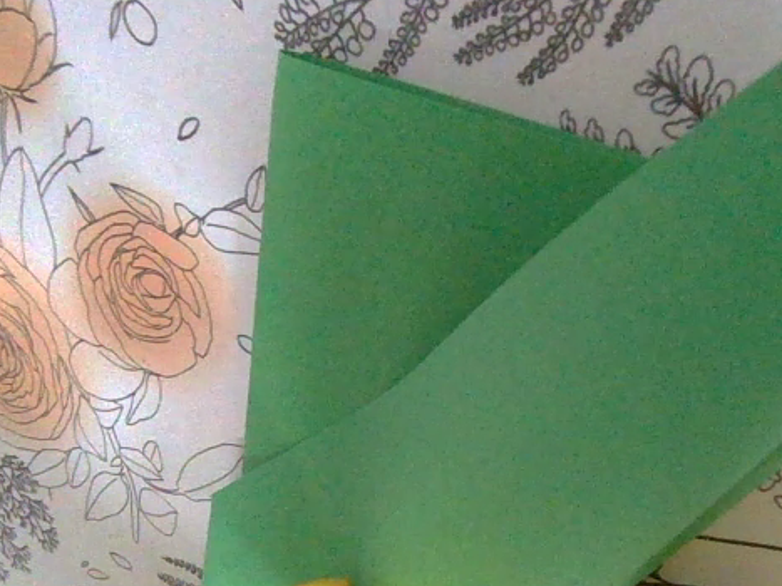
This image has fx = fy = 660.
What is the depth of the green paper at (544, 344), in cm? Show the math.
Physical size ≈ 6.5 cm
Endpoints: (331, 67), (690, 534)
Apparent size = √((690 - 331)² + (534 - 67)²) = 589 px
Depth = focal length × physical size / apparent size = 660 × 6.5 / 589 = 7.3 cm
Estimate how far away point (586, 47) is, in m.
0.06
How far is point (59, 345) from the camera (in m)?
0.11
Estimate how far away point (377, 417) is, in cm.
8.5
